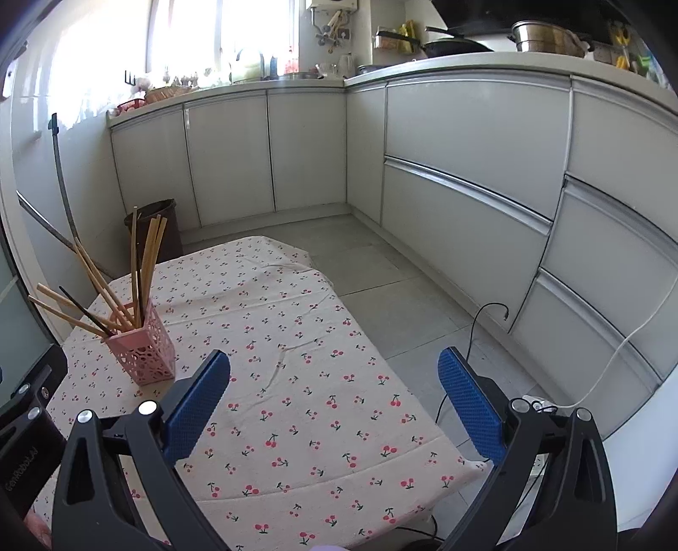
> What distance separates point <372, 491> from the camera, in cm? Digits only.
19.2
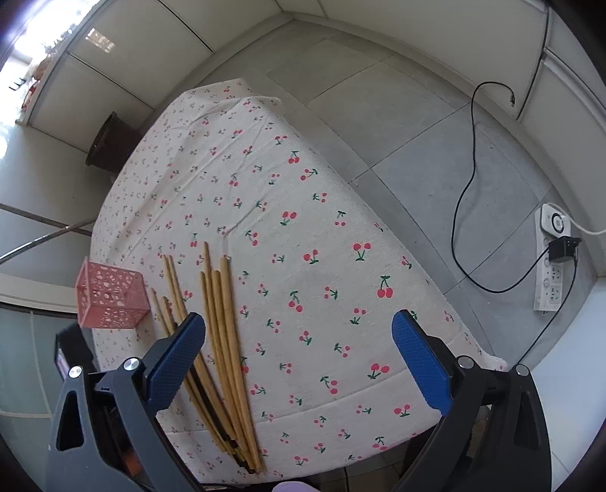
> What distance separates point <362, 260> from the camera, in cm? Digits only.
18.0
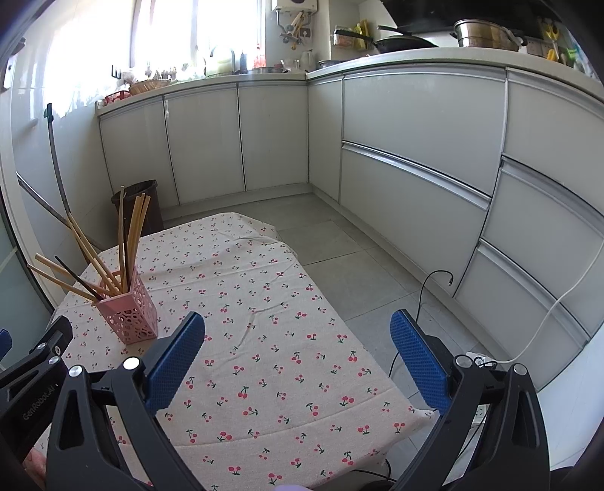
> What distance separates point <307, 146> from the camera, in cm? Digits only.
129.9
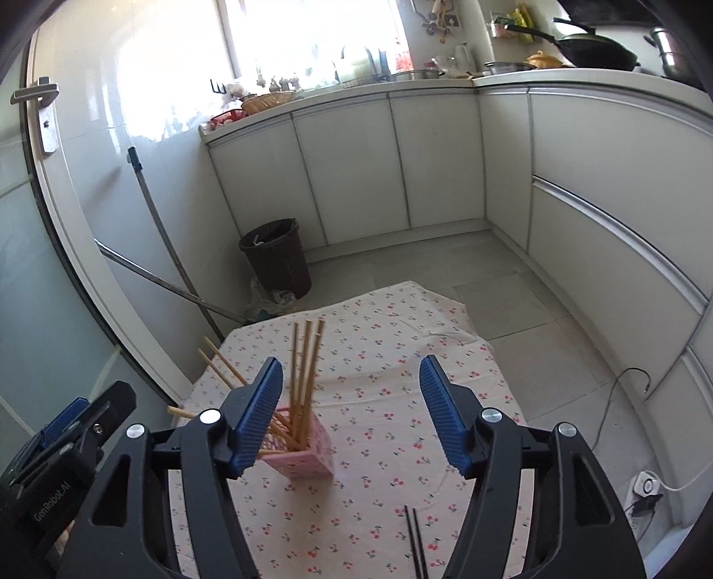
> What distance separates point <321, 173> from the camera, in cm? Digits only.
108.0
